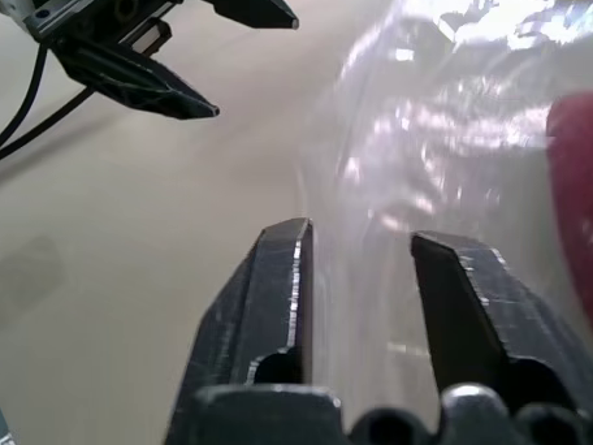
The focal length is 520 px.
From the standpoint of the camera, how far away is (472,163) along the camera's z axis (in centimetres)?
18.2

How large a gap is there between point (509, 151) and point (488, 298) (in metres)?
0.125

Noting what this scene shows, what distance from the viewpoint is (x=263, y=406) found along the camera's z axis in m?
0.060

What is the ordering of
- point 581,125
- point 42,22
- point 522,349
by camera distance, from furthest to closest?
point 42,22, point 581,125, point 522,349

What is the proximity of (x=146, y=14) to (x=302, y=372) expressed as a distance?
233 mm

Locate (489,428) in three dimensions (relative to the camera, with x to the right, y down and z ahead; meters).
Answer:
(0.022, 0.023, 0.056)

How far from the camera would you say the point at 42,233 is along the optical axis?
26.3 centimetres

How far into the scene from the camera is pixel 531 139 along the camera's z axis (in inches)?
7.06

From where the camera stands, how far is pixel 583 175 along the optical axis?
0.468 ft

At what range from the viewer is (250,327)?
6.8cm

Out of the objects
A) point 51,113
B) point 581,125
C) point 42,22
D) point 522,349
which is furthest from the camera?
point 51,113

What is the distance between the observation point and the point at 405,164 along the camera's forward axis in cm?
19.2

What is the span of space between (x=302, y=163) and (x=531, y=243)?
0.327ft

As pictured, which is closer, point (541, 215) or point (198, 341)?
point (198, 341)

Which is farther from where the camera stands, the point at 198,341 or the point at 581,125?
the point at 581,125

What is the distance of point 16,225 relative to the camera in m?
0.274

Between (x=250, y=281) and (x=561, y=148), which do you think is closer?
(x=250, y=281)

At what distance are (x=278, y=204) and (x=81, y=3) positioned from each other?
0.119 meters

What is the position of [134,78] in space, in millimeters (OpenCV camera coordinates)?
(-68, -60, 218)

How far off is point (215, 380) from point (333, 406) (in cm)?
1.7

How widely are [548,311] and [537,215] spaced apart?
0.105m

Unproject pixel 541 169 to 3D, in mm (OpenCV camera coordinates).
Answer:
(85, -18, 172)

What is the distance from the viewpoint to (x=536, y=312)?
69 millimetres
